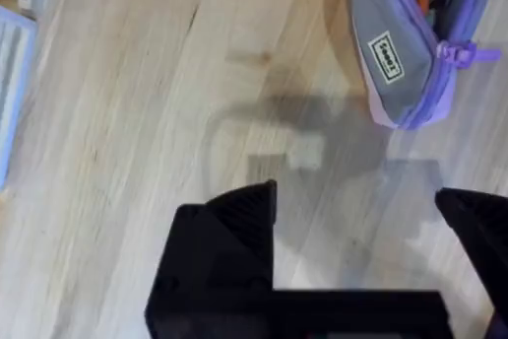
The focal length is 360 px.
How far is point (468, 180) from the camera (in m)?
0.350
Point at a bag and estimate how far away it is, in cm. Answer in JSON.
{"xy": [413, 54], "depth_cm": 27.6}
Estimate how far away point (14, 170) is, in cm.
38.8
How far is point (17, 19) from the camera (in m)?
0.353
